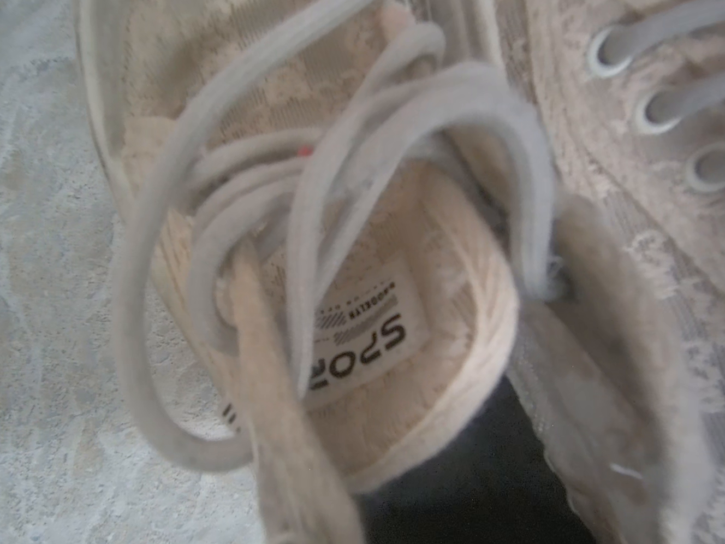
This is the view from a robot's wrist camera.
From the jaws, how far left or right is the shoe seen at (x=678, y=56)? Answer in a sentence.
It's 9.0cm right.
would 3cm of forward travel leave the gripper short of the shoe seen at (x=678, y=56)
yes
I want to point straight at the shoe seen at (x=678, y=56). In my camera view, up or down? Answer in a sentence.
Camera frame says up.
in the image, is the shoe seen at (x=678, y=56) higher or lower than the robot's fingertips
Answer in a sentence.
The shoe seen at (x=678, y=56) is higher in the image.
